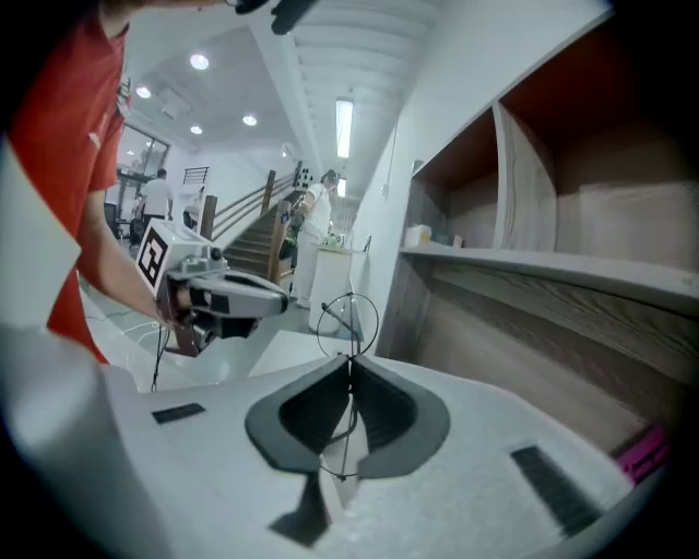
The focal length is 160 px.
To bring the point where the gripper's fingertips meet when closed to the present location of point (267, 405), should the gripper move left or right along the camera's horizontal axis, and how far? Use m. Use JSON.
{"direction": "left", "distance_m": 0.022}

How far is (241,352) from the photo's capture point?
1066 mm

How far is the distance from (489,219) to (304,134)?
3.068 m

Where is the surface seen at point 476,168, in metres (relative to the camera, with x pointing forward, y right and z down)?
(0.268, 0.272, -0.228)

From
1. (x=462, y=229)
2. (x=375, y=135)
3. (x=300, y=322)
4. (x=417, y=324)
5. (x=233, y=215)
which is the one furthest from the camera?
(x=233, y=215)

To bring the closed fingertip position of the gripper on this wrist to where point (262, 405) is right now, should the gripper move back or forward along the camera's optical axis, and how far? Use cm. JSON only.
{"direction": "back", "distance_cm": 6.3}

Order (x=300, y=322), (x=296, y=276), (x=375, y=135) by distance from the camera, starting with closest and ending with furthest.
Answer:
1. (x=300, y=322)
2. (x=296, y=276)
3. (x=375, y=135)

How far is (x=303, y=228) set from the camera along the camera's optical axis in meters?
1.684

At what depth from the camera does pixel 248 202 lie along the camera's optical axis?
3.279 meters

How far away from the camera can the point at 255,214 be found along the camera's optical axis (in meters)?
3.746

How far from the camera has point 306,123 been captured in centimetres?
188.0

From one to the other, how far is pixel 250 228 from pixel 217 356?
3439 millimetres

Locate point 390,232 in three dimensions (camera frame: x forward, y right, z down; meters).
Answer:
(1.109, 0.272, -0.291)

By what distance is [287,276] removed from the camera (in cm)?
322.0

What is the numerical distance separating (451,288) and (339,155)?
115.04 inches

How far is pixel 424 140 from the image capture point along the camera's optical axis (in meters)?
0.658

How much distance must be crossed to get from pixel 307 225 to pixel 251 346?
1.264 meters

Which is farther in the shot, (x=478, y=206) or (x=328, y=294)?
(x=328, y=294)

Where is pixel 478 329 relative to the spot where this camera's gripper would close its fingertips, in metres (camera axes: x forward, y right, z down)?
(0.159, 0.257, 0.056)

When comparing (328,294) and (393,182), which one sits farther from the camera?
(328,294)

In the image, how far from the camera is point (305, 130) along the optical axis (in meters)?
2.044

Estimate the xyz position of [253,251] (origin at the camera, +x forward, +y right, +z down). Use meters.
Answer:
(2.971, -1.943, -0.438)

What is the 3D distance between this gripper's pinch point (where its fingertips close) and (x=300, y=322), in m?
1.727

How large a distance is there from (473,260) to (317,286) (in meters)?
1.334

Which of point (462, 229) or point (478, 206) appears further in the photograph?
point (462, 229)

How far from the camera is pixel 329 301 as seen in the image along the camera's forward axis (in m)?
1.464

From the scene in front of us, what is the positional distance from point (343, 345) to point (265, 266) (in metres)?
2.748
